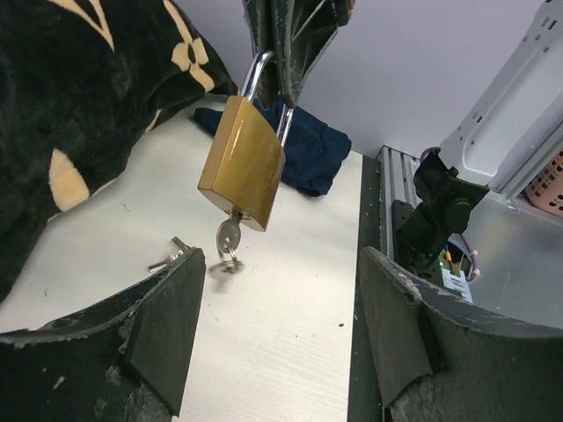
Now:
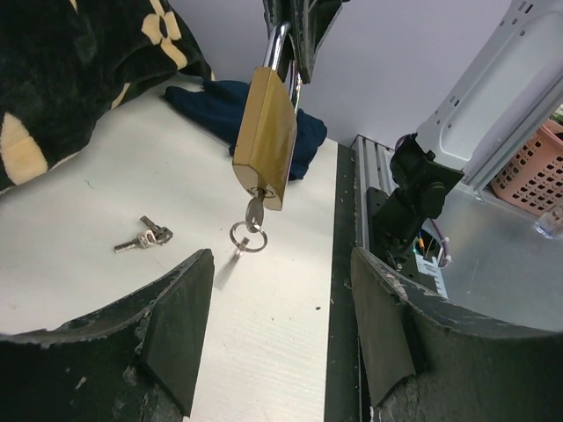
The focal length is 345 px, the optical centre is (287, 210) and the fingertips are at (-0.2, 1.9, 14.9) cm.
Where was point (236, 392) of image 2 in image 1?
[260, 408]
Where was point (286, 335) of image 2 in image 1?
[309, 352]
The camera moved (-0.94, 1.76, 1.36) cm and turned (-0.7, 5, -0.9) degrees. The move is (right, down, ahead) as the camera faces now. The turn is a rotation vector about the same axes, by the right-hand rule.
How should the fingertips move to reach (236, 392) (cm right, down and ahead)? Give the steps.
In image 1: (260, 408)
Lens distortion: small
Corrected for the turn = (260, 408) rotated by (0.7, -5, 0.9) degrees = (227, 404)
Parallax in y = 404 - 392 = 12 px
Pixels from centre = 404 - 210 = 194 px
Depth = (focal length * move down - pixels from centre * move ahead) / parallax = (345 * 1.76 - 194 * 1.36) / 12 = (607.2 - 263.84) / 12 = 343.36 / 12 = 28.6 cm
Right of the camera: about -4.3 cm
Down from the camera: about 15.3 cm
From the fingertips = (right, down, depth) - fingertips = (-4.3, 15.3, 28.6) - (-0.2, 1.9, 14.9) = (-4.1, 13.4, 13.7) cm
Between the fingers? no
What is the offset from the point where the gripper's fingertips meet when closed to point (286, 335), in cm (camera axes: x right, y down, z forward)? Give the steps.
In image 1: (309, 352)
Lens distortion: small
Corrected for the turn = (309, 352) rotated by (0.7, -5, 0.9) degrees = (277, 347)
Parallax in y = 347 - 335 = 12 px
Pixels from centre = 347 - 210 = 137 px
Depth = (focal length * move down - pixels from centre * move ahead) / parallax = (345 * 1.76 - 137 * 1.36) / 12 = (607.2 - 186.32) / 12 = 420.88 / 12 = 35.1 cm
Right of the camera = (x - centre x) * depth / focal length = (286 - 287) * 35.1 / 345 = -0.1 cm
Down from the camera = (y - centre y) * depth / focal length = (335 - 210) * 35.1 / 345 = 12.7 cm
From the fingertips = (right, down, depth) - fingertips = (-0.1, 12.7, 35.1) - (-0.2, 1.9, 14.9) = (0.1, 10.8, 20.2) cm
Between the fingers? no
